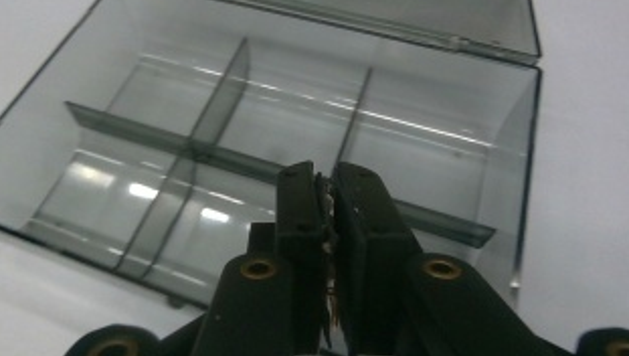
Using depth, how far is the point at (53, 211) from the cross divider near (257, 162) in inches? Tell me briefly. I'd say 3.6 in.
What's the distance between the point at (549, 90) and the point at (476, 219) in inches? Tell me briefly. I get 3.5 in.
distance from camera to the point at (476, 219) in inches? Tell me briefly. 7.4 in.
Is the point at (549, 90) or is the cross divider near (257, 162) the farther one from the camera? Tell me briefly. It would be the point at (549, 90).
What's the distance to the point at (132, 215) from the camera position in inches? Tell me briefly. Somewhere near 7.2 in.
